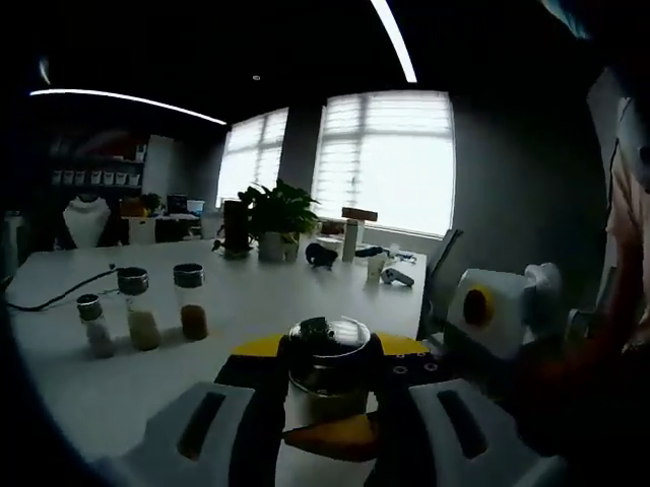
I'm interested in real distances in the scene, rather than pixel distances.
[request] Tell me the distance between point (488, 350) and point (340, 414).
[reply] Just about 9.4 centimetres.
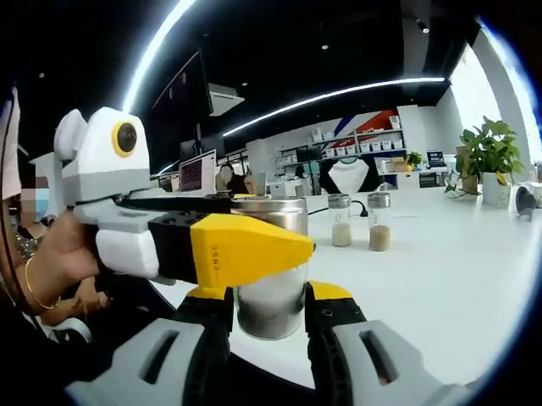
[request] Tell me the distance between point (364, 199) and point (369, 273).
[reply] Just about 73.4 centimetres.
